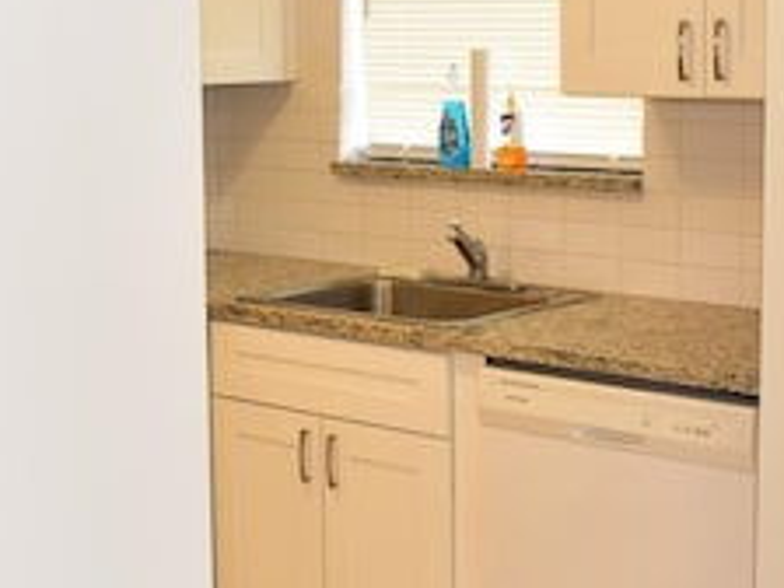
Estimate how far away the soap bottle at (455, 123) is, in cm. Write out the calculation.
Endpoints: (453, 64), (453, 169)
True size ≈ 26.5 cm
Size in pixels = 169 − 64 = 105 px
Focal length ≈ 1710 px
Distance from the camera = focal length × true size / size in pixels = 1710 × 26.5 / 105 = 431.6 cm
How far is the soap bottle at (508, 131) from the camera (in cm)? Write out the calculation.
Endpoints: (511, 89), (511, 172)
True size ≈ 20.5 cm
Size in pixels = 172 − 89 = 83 px
Distance from the camera = focal length × true size / size in pixels = 1710 × 20.5 / 83 = 422.3 cm
